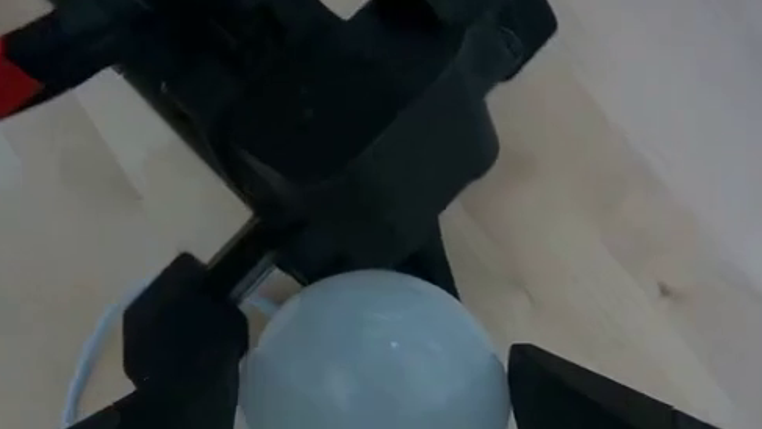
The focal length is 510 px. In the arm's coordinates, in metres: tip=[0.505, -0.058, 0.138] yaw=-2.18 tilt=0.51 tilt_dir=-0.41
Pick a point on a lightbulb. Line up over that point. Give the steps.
Lightbulb: at (374, 392)
Going straight down, the gripper lands at: (374, 355)
Offset right in the picture ≈ 0.000 m
Offset up in the picture ≈ -0.006 m
Picture right, in the arm's axes = (cos(yaw), sin(yaw)) = (cos(-2.18), sin(-2.18)) = (-0.572, -0.820)
Picture up, in the arm's axes = (-sin(yaw), cos(yaw)) = (0.820, -0.572)
Move = offset right × picture right + offset up × picture up = 0.000 × (-0.572, -0.820) + (-0.006) × (0.820, -0.572) = (-0.005, 0.003) m
Goal = tip + move = (0.505, -0.058) + (-0.005, 0.003) = (0.500, -0.055) m
Distance to move = √((-0.005)² + 0.003²) = 0.006 m
Already lined up (within 0.02 m)? 0.006 < 0.02, so yes
